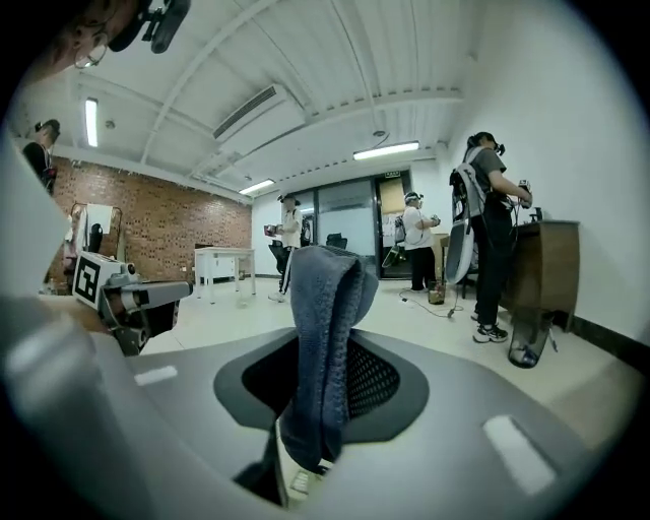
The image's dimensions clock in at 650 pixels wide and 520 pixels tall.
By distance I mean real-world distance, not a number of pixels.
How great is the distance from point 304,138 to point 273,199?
2.347m

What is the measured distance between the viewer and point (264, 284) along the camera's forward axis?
3321 millimetres

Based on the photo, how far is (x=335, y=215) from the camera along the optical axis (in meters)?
4.107

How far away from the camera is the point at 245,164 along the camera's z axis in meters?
3.049

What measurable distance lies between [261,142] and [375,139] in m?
2.224

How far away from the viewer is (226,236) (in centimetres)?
395.6

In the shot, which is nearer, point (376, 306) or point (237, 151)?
point (376, 306)

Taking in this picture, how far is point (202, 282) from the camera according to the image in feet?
10.327

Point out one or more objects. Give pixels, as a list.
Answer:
- cloth (325, 325)

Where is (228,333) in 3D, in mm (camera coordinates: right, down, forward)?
(-767, 626, 1009)

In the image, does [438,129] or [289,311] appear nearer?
[289,311]

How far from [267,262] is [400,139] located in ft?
15.408

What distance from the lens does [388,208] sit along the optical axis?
3.571m

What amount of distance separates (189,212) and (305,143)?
3153mm

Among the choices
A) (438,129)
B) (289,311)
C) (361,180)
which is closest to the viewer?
(289,311)

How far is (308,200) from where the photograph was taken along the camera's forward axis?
441.3 centimetres

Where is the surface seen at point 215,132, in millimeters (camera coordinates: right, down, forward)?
(-1852, -2058, 1842)

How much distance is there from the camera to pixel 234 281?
12.077ft
